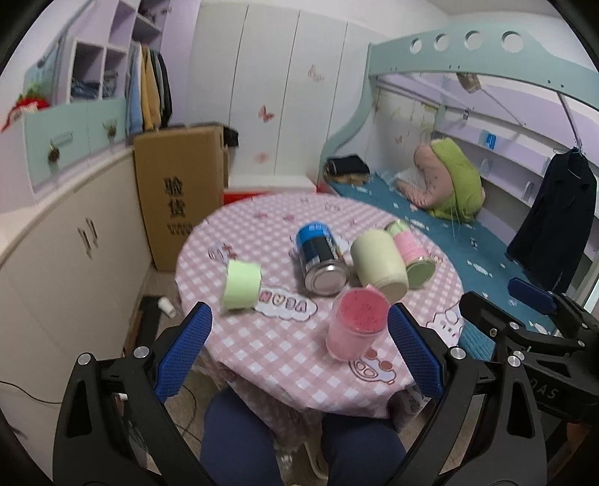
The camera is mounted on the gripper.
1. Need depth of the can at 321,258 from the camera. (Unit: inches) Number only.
12.0
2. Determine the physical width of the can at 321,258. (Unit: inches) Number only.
2.3
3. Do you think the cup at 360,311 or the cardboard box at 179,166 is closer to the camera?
cup
